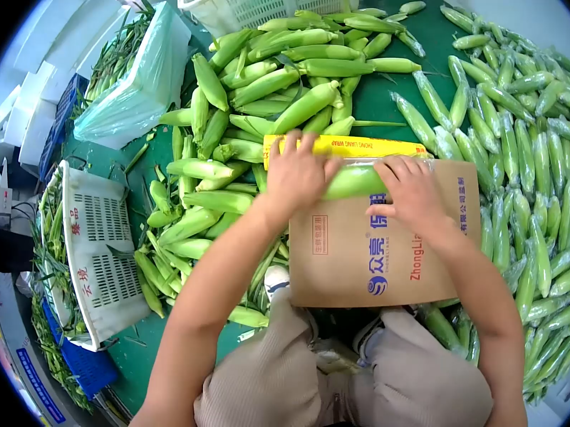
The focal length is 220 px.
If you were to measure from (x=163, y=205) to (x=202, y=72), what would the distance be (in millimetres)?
423

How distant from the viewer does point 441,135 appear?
0.496 metres

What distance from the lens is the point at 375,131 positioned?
59.5 centimetres

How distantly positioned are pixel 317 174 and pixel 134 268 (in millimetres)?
822

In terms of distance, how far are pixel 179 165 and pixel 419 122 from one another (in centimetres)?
71.7

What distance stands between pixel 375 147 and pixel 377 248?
24.2 cm

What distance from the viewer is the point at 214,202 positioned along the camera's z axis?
573 millimetres

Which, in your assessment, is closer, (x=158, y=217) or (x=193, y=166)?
(x=193, y=166)

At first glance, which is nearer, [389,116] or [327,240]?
[327,240]

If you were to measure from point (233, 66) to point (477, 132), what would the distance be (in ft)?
2.671

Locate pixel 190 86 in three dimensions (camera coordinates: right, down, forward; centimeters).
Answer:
(-42.8, -55.9, 78.4)

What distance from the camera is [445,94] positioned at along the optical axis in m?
0.547

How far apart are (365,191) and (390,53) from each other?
0.644 metres

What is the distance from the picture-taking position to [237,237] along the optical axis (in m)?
0.288

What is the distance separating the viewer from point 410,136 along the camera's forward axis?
590mm

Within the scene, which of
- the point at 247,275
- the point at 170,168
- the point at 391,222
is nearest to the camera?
the point at 247,275

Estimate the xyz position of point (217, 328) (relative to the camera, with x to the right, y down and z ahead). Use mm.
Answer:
(-98, 163, 272)

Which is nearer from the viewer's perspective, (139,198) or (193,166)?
(193,166)

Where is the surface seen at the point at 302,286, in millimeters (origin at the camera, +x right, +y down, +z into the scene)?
(32, 140, 407)

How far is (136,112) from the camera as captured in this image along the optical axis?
61.8 centimetres

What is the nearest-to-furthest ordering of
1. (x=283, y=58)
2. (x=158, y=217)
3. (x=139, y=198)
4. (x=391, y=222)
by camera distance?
(x=391, y=222) < (x=283, y=58) < (x=158, y=217) < (x=139, y=198)

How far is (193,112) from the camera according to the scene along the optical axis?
1.760ft

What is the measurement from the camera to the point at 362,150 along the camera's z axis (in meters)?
0.467
